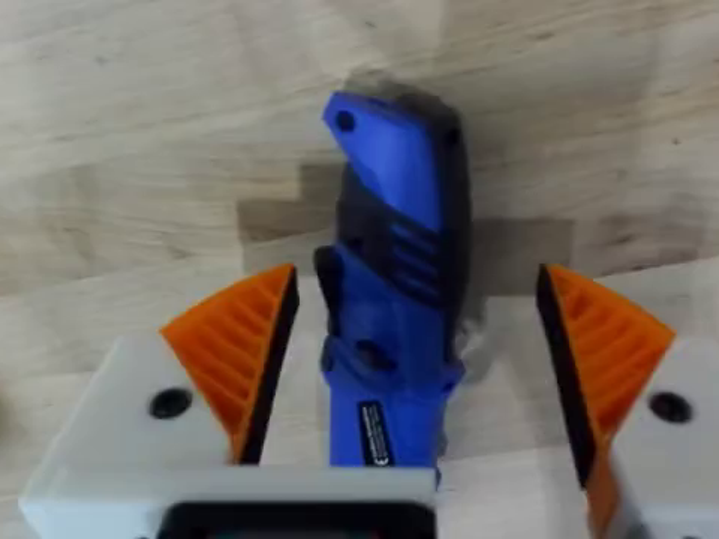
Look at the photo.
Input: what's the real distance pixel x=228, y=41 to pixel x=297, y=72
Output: about 2.5 centimetres
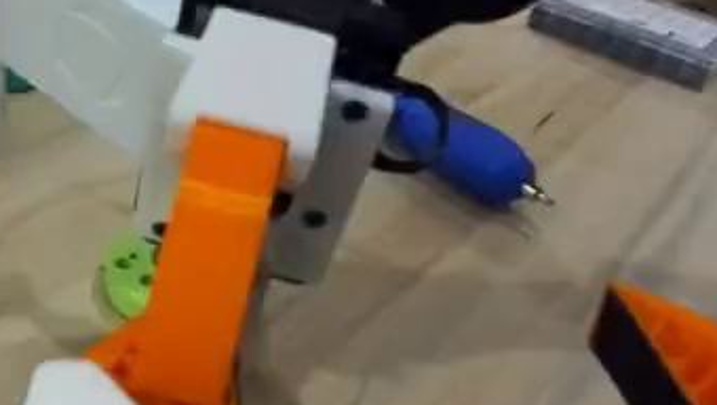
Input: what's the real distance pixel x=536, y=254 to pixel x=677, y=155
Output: about 23.0 centimetres
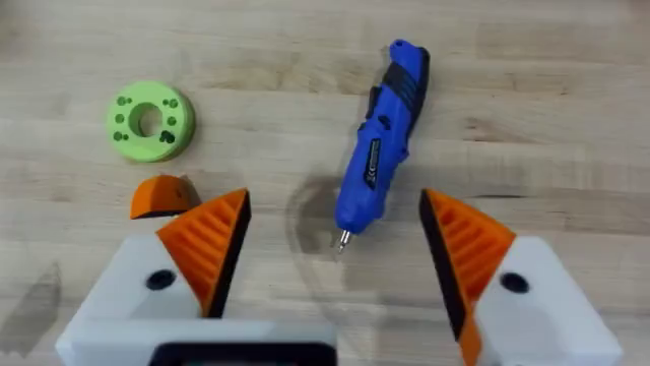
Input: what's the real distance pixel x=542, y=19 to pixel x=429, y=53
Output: about 14.2 centimetres
